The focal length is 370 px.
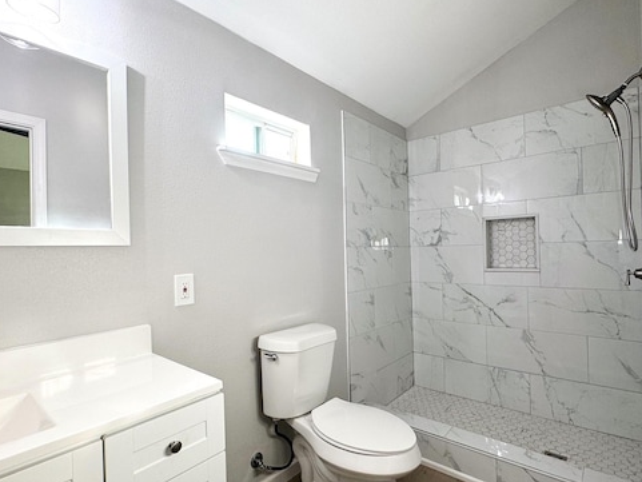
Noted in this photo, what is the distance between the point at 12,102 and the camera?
113 centimetres

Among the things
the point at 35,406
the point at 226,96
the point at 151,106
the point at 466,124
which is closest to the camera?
the point at 35,406

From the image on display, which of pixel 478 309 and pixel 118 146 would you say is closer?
pixel 118 146

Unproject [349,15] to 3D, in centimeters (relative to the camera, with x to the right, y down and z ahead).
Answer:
(14, -112, 185)

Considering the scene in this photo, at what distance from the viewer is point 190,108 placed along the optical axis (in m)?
1.55

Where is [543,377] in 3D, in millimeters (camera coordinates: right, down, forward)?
(1421, 870, 2303)

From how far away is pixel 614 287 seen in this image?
209cm

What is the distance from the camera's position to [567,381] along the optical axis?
7.30 ft

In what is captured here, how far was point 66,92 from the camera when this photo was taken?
123cm

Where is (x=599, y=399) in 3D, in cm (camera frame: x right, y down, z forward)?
(164, 94, 212)

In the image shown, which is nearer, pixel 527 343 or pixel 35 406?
pixel 35 406

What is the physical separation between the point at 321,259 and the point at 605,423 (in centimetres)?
192

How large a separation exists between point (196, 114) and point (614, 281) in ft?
7.89

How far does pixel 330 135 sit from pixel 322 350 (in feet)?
4.13

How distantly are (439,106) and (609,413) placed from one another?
88.8 inches

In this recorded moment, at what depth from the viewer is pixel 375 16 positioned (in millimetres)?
1902

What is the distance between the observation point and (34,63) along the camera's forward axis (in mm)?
1159

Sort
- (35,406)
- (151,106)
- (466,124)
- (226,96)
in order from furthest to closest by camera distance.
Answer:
(466,124) → (226,96) → (151,106) → (35,406)

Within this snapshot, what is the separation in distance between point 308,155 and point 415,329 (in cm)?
164

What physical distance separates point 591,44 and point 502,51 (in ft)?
1.61

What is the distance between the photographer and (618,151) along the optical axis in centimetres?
206

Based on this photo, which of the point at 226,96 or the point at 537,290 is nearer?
the point at 226,96

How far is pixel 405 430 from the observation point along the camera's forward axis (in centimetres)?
151
